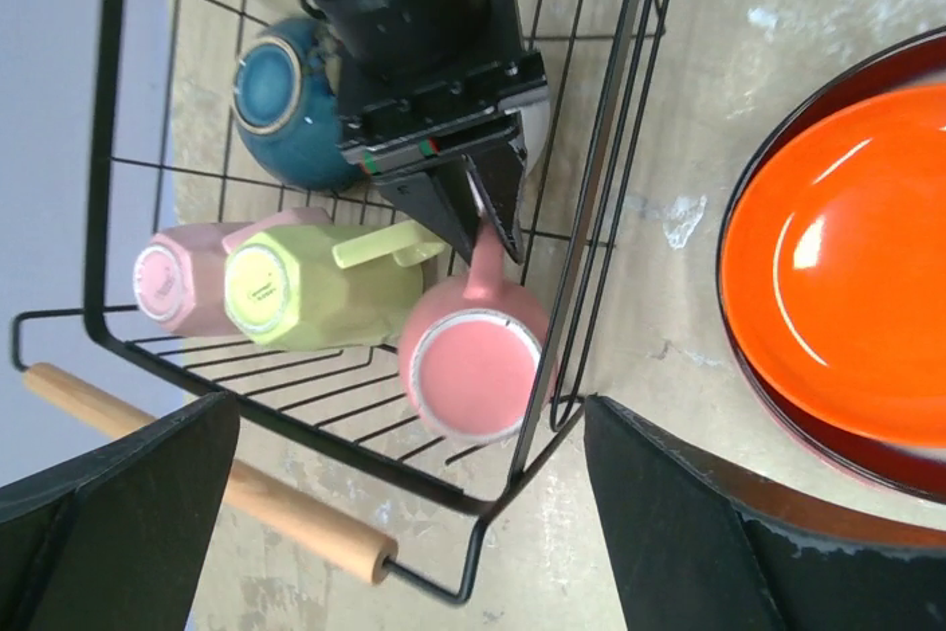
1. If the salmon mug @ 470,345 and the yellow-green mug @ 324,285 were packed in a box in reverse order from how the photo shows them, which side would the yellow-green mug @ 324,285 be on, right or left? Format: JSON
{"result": "right"}
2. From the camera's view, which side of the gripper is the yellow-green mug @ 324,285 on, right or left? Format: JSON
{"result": "left"}
